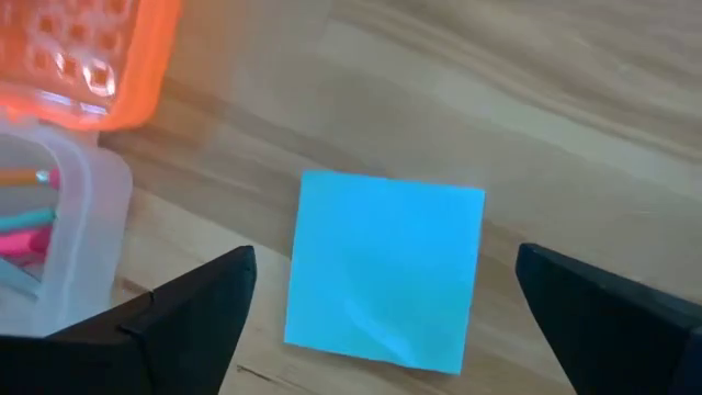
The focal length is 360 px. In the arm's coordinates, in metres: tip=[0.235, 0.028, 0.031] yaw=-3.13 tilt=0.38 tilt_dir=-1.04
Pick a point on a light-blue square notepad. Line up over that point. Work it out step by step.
Light-blue square notepad: at (384, 269)
Spot straight below the gripper: (401, 239)
Error right in the picture ~ -0.007 m
Error up in the picture ~ -0.013 m
Picture right, in the arm's axes = (cos(yaw), sin(yaw)) = (cos(-3.13), sin(-3.13)) = (-1.000, -0.012)
Picture up, in the arm's axes = (-sin(yaw), cos(yaw)) = (0.012, -1.000)
Move = error right * picture right + error up * picture up = -0.007 * (-1.000, -0.012) + (-0.013) * (0.012, -1.000) = (0.007, 0.013) m
Target = tip + move = (0.235, 0.028) + (0.007, 0.013) = (0.242, 0.041) m
Distance to move = sqrt(0.007**2 + 0.013**2) = 0.015 m
Lined up already (within 0.02 m)? 0.015 < 0.02, so yes
